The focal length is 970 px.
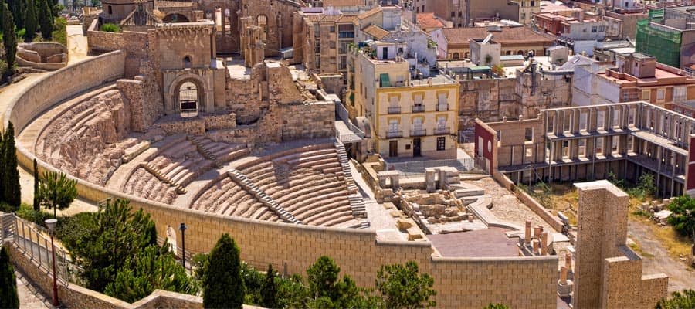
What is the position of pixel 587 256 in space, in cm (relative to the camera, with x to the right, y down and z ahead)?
(1062, 453, 4294)

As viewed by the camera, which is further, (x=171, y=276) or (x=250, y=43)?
(x=250, y=43)

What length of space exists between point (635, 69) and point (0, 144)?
5505cm

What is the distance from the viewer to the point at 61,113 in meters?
56.3

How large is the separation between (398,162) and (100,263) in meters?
39.6

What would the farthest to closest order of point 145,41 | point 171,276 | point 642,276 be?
point 145,41 → point 642,276 → point 171,276

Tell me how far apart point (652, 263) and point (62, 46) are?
4142 cm

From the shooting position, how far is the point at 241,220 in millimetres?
43281

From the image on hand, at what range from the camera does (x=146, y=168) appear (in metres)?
58.4

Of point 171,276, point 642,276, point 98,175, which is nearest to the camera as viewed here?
point 171,276

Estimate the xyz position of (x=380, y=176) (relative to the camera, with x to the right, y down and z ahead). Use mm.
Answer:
(2268, 1521, 67000)

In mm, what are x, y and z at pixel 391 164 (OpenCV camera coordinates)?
(3179, 760, 70625)

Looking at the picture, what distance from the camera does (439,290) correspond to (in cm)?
4231

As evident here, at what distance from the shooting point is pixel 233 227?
142 ft

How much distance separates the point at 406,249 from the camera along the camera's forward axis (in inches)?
1657

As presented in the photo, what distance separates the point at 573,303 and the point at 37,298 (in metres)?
23.6

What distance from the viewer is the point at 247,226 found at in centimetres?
4312

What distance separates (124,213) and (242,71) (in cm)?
3638

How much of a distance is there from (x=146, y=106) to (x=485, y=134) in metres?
25.1

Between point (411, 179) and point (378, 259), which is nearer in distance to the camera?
point (378, 259)

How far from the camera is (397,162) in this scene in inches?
2862

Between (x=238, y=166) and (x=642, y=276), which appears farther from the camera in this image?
(x=238, y=166)

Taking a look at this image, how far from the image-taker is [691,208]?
62969 millimetres
